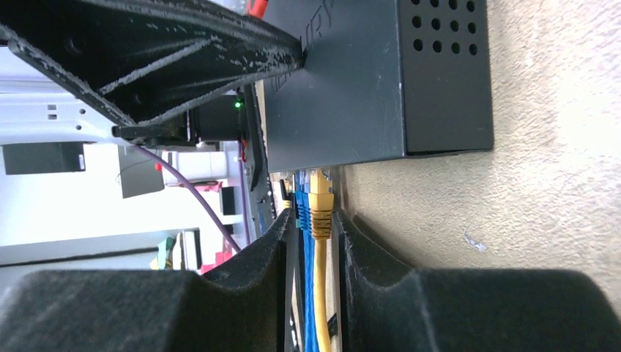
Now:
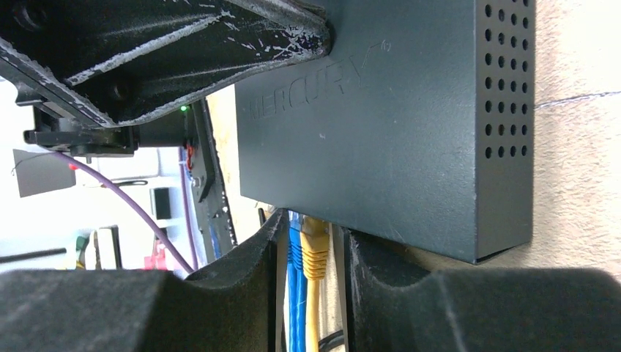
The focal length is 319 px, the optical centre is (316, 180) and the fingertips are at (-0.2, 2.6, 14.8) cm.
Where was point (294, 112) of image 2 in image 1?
[296, 75]
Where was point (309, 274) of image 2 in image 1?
[315, 233]
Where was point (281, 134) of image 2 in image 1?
[287, 98]
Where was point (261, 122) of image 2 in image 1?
[278, 95]
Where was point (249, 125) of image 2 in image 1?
[271, 101]
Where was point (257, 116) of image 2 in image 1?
[275, 91]
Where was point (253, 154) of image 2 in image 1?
[274, 125]
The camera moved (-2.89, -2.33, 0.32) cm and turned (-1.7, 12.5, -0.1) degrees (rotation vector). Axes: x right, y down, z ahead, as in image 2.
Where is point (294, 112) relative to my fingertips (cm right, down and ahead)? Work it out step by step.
Same point in image 1: (296, 75)
Lens distortion: small
Without the rotation = (296, 75) rotated by (1.7, -12.5, 0.1) degrees = (224, 60)
Shift in x = 224 - 294 = -70 px
Pixels from centre = 224 - 316 = -92 px
Depth = (focal length * move right - pixels from centre * move ahead) / shift = (319 * (-2.89) - (-92) * 0.32) / (-70) = (-921.91 - (-29.44)) / (-70) = -892.47 / (-70) = 12.7 cm
Right of the camera = (x - centre x) * depth / focal length = (294 - 316) * 12.7 / 319 = -0.9 cm
Down from the camera = (y - centre y) * depth / focal length = (112 - 180) * 12.7 / 319 = -2.7 cm
Offset = (right, down, depth) - fingertips = (-0.9, -2.7, 12.7) - (-0.2, 2.6, 14.8) = (-0.7, -5.3, -2.1) cm
If I closed now, would that point be between the fingertips? no
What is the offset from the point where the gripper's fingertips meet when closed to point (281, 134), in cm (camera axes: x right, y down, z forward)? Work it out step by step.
Same point in image 1: (287, 98)
Lens distortion: small
Without the rotation = (287, 98) rotated by (1.7, -12.5, 0.1) degrees = (214, 84)
Shift in x = 214 - 281 = -67 px
Pixels from centre = 214 - 316 = -102 px
Depth = (focal length * move right - pixels from centre * move ahead) / shift = (319 * (-2.89) - (-102) * 0.32) / (-67) = (-921.91 - (-32.64)) / (-67) = -889.27 / (-67) = 13.3 cm
Right of the camera = (x - centre x) * depth / focal length = (281 - 316) * 13.3 / 319 = -1.5 cm
Down from the camera = (y - centre y) * depth / focal length = (134 - 180) * 13.3 / 319 = -1.9 cm
Offset = (right, down, depth) - fingertips = (-1.5, -1.9, 13.3) - (-0.2, 2.6, 14.8) = (-1.3, -4.5, -1.5) cm
If I closed now, would that point be between the fingertips? no
